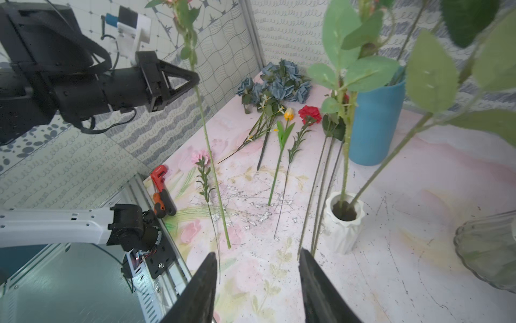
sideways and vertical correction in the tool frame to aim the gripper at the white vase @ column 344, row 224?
The sideways and vertical offset from the gripper's axis to the white vase @ column 344, row 224 is 4.8 inches right and 3.9 inches down.
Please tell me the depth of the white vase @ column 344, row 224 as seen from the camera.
The white vase @ column 344, row 224 is at a depth of 9.8 inches.
